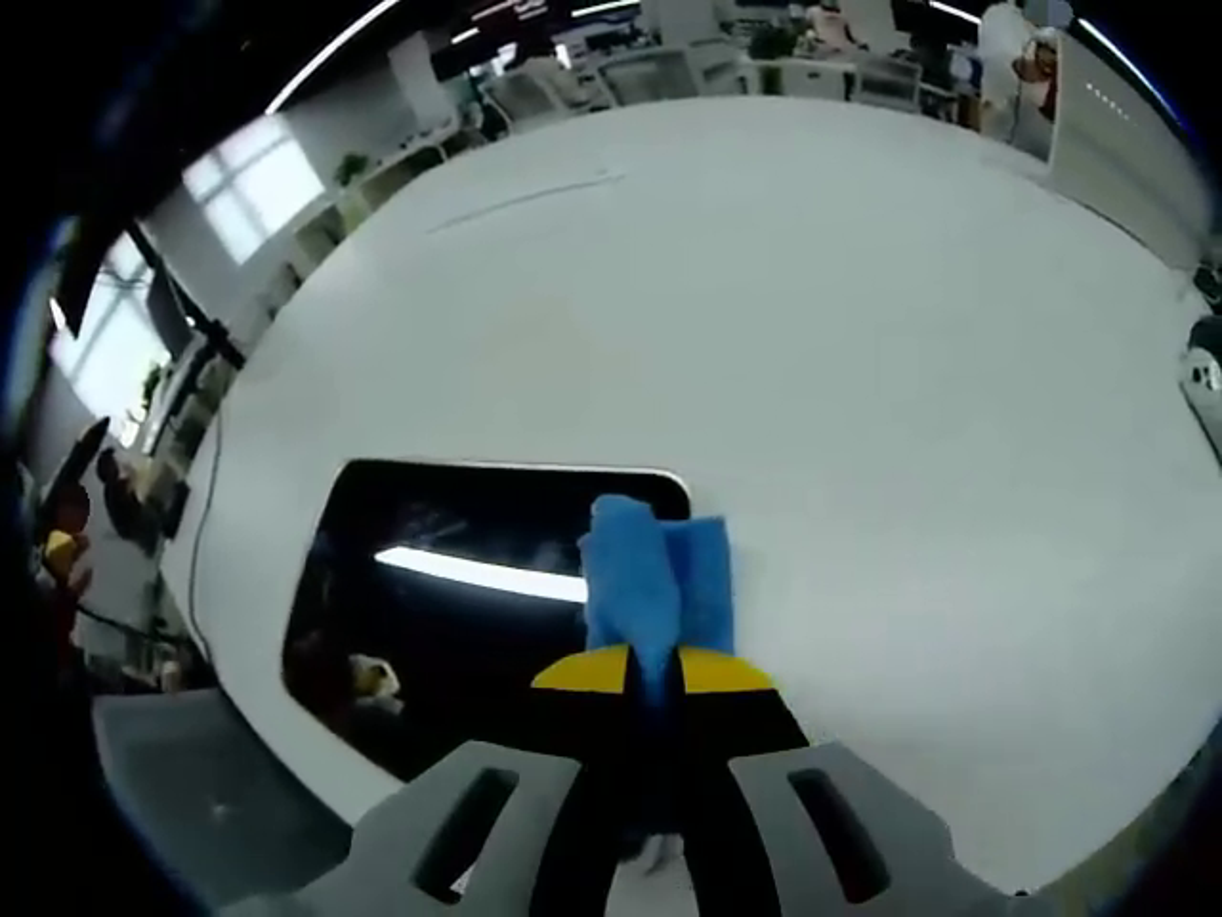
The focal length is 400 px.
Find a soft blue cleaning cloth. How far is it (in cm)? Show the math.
Position in the image: (655, 574)
Endpoints: (586, 602), (731, 593)
Size in pixels = sqrt((731 - 586)^2 + (602 - 593)^2) = 145 px
Actual size ≈ 4.2 cm
Distance = focal length * actual size / size in pixels = 400 * 4.2 / 145 = 11.6 cm
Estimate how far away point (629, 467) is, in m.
0.172
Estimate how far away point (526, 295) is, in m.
0.265
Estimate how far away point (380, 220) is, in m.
0.631
